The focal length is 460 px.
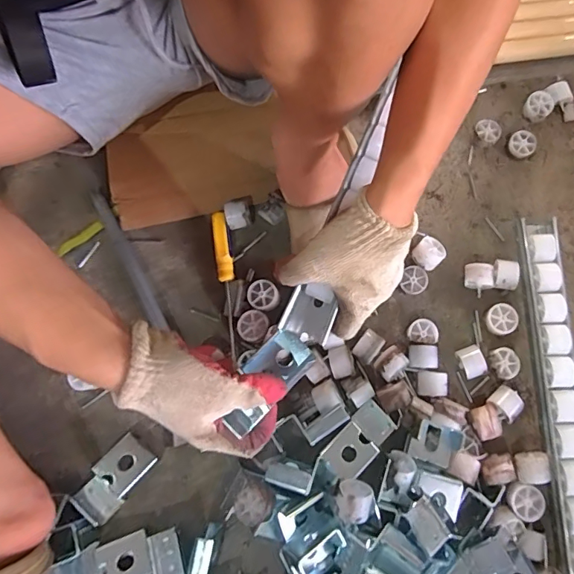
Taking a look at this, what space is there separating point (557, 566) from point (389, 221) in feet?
1.41

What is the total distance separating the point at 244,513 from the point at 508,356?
32.5 centimetres

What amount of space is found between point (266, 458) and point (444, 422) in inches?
7.69

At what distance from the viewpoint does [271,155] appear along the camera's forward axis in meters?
0.60

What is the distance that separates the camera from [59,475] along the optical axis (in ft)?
1.93

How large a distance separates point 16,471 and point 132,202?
12.12 inches

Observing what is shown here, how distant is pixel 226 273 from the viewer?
57.5cm

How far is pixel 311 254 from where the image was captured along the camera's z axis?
1.205 ft

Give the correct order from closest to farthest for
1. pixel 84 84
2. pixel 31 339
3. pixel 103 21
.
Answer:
1. pixel 31 339
2. pixel 103 21
3. pixel 84 84

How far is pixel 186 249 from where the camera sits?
0.61 meters

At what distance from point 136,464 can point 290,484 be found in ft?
0.57

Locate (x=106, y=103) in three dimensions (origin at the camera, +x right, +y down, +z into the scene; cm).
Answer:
(-18.6, -19.9, 51.0)

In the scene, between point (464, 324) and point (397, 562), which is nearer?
point (397, 562)

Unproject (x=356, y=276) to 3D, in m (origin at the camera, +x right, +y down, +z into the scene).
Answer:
(0.059, -0.010, 0.364)

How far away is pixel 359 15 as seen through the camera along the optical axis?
22.3 cm

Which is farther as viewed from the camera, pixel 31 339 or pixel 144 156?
pixel 144 156

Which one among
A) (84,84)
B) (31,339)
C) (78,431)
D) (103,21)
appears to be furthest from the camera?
(78,431)

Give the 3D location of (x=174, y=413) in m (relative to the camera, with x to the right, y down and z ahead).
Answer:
(-0.077, 0.091, 0.368)

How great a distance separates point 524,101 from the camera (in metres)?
0.56

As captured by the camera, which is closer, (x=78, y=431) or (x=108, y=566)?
(x=108, y=566)

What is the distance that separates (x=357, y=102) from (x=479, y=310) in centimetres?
32.3

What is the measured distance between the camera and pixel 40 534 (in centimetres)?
51.0

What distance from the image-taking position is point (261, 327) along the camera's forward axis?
550 millimetres
